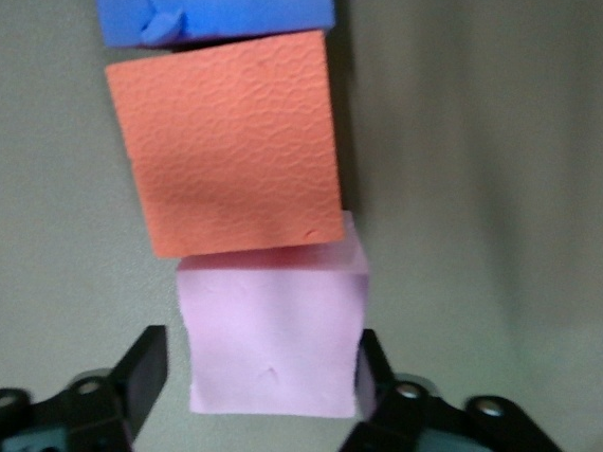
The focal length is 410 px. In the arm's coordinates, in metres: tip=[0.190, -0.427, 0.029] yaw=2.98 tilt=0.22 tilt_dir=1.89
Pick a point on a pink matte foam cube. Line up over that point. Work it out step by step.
Pink matte foam cube: at (270, 338)
Spot straight below the gripper: (261, 357)
Gap right in the image ≈ 0.003 m
Gap up in the image ≈ 0.025 m
Image right, in the arm's axes = (cos(yaw), sin(yaw)) = (cos(2.98), sin(2.98)) = (-0.987, 0.161)
Image up, in the arm's axes = (-sin(yaw), cos(yaw)) = (-0.161, -0.987)
Move = gap right × image right + gap up × image up = 0.003 × (-0.987, 0.161) + 0.025 × (-0.161, -0.987) = (-0.007, -0.024) m
Goal = tip + move = (0.190, -0.427) + (-0.007, -0.024) = (0.183, -0.451) m
Length of the move = √((-0.007)² + (-0.024)²) = 0.025 m
Lined up before the move (within 0.02 m)? 0.025 ≥ 0.02, so no
